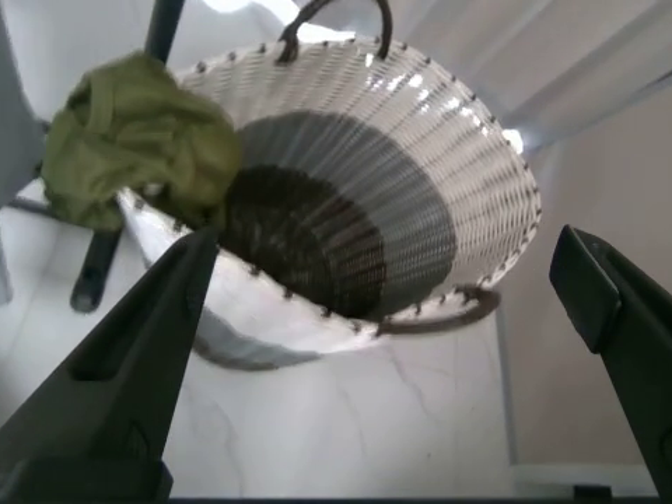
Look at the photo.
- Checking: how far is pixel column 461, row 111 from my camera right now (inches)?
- 23.7 inches
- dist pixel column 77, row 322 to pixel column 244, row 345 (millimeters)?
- 331 millimeters
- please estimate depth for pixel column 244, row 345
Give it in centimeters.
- 50.7 centimeters
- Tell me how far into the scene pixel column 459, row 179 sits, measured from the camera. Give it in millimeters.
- 674 millimeters
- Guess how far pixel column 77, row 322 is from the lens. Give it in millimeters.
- 681 millimeters
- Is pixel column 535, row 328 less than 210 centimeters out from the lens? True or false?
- True
